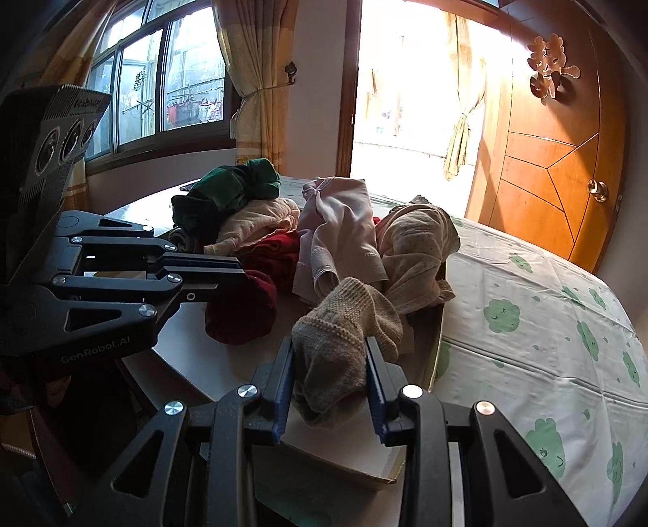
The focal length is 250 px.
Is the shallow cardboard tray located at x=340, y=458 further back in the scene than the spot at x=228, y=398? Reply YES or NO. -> YES.
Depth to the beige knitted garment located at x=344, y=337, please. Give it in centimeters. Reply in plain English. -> I'd say 9.8 cm.
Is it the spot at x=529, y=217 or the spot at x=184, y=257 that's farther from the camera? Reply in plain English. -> Probably the spot at x=529, y=217.
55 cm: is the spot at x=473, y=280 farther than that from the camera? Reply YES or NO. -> NO.
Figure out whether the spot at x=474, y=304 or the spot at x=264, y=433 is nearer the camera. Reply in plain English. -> The spot at x=264, y=433 sits closer.
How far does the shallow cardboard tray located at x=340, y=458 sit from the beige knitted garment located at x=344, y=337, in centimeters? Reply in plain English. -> ~6.1 cm
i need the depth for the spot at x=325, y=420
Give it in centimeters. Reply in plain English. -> Approximately 9.4 cm.
